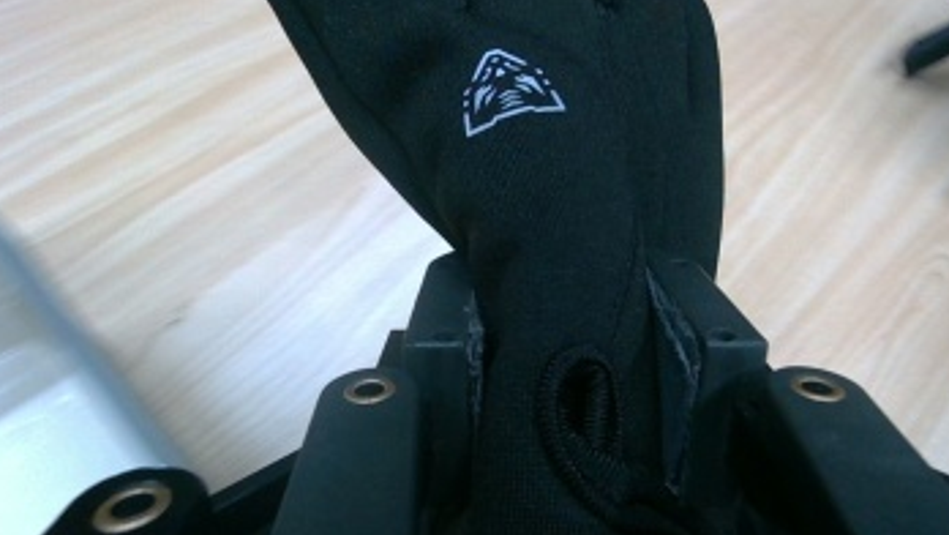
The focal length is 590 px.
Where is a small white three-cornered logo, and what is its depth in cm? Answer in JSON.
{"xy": [511, 91], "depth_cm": 9.9}
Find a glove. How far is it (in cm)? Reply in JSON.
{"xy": [579, 184], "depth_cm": 9.5}
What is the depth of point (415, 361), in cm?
8.2
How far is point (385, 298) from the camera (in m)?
0.268
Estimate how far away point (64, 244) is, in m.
0.261
